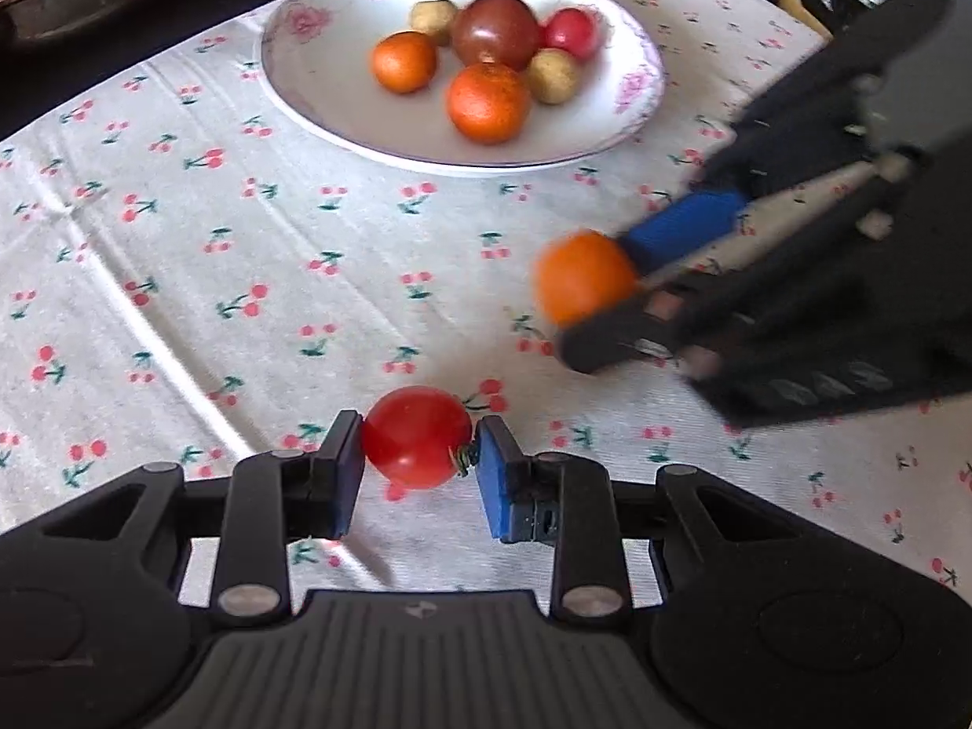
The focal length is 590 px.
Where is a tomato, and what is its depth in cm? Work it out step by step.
Pixel: (415, 435)
Opposite edges: (417, 386), (417, 490)
Apparent span = 490 - 386 = 104 px
Physical span ~ 2.7 cm
Depth = focal length * physical span / apparent span = 590 * 2.7 / 104 = 15.3 cm
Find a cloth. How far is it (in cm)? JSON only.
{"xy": [117, 249], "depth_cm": 20.2}
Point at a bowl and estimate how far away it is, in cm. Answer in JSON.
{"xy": [638, 92], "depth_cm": 22.5}
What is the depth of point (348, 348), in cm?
18.4
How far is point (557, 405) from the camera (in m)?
0.174
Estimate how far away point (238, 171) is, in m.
0.226
